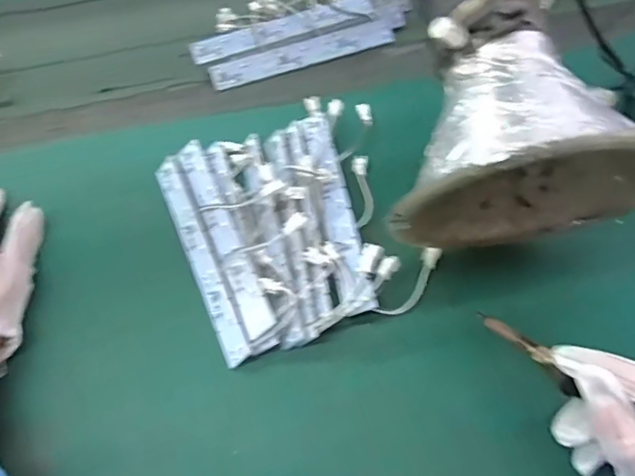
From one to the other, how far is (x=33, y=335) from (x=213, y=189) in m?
0.177

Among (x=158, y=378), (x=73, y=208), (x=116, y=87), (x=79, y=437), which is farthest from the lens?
(x=116, y=87)

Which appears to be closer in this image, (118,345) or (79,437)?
(79,437)

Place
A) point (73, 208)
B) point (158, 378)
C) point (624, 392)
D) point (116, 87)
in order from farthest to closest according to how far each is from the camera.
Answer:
1. point (116, 87)
2. point (73, 208)
3. point (158, 378)
4. point (624, 392)

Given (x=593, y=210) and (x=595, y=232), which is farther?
(x=595, y=232)

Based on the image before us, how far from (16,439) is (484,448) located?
31.1 centimetres

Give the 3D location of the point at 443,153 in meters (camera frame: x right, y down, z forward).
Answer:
(0.073, -0.049, 0.295)

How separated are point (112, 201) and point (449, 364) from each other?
1.049 ft

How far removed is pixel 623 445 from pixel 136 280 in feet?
1.174

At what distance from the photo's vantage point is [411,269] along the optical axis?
396mm

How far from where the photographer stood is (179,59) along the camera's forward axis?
551mm

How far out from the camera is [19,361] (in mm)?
366

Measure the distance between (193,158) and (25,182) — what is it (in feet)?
0.512

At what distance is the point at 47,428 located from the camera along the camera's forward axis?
13.33 inches

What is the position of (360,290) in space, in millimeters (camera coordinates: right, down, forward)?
(32, 39, 375)

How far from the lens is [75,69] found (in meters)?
0.558

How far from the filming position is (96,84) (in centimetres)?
53.8

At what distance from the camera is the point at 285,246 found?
396 millimetres

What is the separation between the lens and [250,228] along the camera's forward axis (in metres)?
0.404

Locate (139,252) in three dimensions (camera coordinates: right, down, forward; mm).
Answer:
(-155, 13, 439)

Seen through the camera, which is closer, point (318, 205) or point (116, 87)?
point (318, 205)

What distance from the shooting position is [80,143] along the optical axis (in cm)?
48.5

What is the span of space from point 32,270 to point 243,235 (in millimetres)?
172
